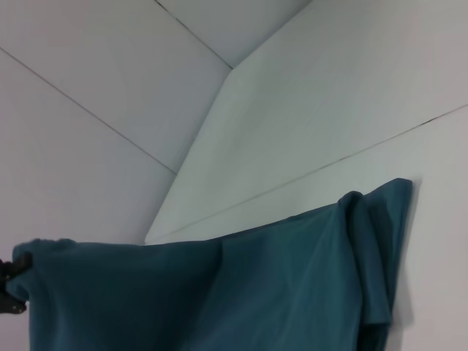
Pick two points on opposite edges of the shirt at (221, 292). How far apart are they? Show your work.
Real size ≈ 34.7 cm
Opposite edges: (30, 325), (399, 263)
Size in the image = √((399 - 30)² + (325 - 263)²) = 374 px
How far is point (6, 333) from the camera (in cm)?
82.2
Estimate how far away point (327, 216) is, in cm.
46.4
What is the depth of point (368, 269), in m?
0.370
